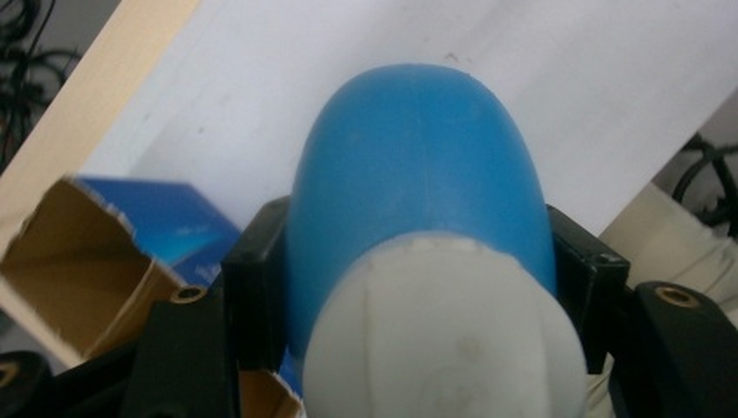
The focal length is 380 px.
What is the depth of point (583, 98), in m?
0.394
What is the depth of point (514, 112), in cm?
40.1
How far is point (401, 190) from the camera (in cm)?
7.4
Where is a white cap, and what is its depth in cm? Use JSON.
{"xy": [444, 340], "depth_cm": 5.2}
